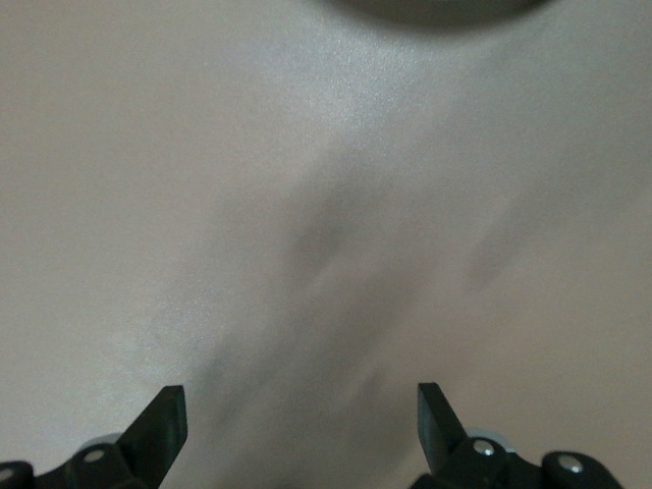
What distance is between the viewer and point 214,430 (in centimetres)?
23.0

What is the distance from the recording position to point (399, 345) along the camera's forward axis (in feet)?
0.707

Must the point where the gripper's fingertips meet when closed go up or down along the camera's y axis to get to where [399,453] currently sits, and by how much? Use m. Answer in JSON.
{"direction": "down", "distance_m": 0.062}

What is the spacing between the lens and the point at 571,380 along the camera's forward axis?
0.216 metres

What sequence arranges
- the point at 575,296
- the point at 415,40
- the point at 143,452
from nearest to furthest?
the point at 143,452
the point at 415,40
the point at 575,296

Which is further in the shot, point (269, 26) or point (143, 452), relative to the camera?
point (269, 26)

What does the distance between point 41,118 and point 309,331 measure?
0.177 metres

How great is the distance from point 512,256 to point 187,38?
0.641ft

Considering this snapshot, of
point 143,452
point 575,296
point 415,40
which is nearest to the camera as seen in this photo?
point 143,452

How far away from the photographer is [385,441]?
0.228m

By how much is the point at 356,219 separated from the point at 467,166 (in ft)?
0.200

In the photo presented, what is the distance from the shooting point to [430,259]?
206 mm

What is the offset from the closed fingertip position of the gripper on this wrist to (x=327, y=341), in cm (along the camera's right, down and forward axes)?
(1.0, -0.7, 5.3)

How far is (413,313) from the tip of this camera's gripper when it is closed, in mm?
78

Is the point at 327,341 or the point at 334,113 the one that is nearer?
the point at 334,113

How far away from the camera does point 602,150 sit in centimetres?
19.1

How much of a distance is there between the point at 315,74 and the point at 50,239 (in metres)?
0.166

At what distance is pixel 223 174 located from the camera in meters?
0.201

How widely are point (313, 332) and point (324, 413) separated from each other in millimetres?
50

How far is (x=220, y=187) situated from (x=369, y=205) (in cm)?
7.7

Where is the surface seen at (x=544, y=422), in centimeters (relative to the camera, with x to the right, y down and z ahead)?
(12.3, 10.0, 22.2)

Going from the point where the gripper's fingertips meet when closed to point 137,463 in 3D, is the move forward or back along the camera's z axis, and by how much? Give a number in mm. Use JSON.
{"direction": "back", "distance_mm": 51}

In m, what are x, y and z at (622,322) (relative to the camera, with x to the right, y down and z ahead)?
(0.157, 0.041, 0.208)

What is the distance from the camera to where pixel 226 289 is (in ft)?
0.699

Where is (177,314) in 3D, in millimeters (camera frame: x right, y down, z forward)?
(-83, 38, 217)

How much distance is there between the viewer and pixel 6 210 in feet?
0.687

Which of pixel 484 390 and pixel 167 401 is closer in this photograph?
pixel 167 401
